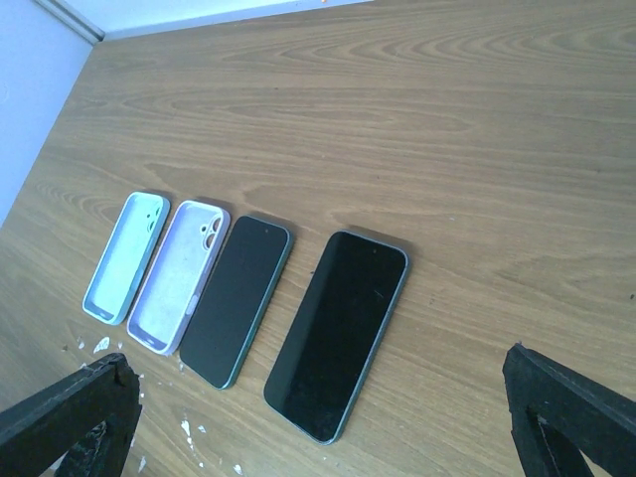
Operator: Compare the depth of the spot at 460,362 and the spot at 81,181; which is closer to the camera?
Robot: The spot at 460,362, by the look of it.
Operator: I want to know how far the spot at 467,340 is from the spot at 63,394.
Robot: Around 0.229 m.
Operator: how far away is the spot at 371,309 from the camera in this shot
Robot: That's 0.277 m.
